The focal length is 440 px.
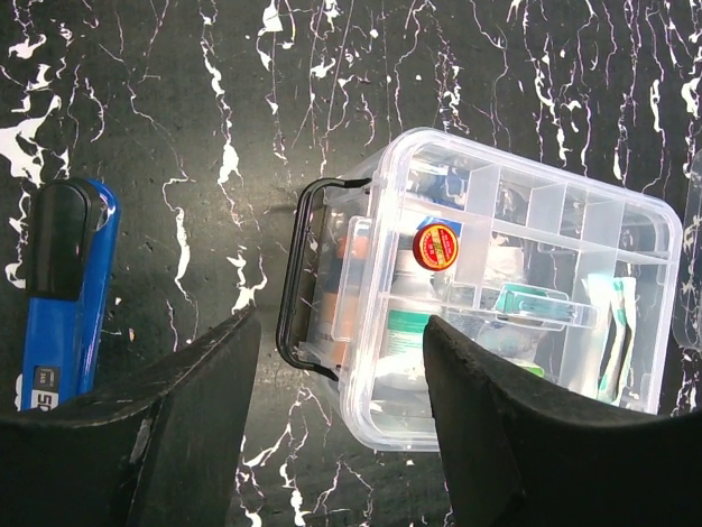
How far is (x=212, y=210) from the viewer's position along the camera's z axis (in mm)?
305

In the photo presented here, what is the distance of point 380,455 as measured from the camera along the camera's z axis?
1.157ft

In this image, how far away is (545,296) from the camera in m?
0.274

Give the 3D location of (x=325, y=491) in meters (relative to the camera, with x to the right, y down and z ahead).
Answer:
(-0.020, 0.177, 0.338)

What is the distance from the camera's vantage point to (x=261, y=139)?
316 millimetres

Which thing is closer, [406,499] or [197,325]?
[197,325]

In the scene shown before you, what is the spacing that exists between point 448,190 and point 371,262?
79mm

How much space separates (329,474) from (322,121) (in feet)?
0.888

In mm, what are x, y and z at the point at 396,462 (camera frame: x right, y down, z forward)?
(37, 163, 358)

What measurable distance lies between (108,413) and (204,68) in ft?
0.955

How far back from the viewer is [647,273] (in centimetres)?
28.2

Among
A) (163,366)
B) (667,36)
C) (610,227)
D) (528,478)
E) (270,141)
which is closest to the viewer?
(528,478)

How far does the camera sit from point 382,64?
34.6 centimetres

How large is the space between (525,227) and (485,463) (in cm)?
18.3

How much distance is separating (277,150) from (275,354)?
0.489 feet

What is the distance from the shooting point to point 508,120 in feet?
1.272

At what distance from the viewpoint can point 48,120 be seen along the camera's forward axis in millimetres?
271

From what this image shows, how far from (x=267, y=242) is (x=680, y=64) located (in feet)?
1.532

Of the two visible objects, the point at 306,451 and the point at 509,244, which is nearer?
the point at 509,244

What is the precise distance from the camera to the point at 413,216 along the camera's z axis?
227 mm

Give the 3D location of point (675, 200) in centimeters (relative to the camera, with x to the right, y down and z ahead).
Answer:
(34.0, -6.6, 46.1)

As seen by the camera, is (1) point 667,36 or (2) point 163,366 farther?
(1) point 667,36

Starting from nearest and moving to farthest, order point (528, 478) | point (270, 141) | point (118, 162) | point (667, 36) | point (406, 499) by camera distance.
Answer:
point (528, 478), point (118, 162), point (270, 141), point (406, 499), point (667, 36)
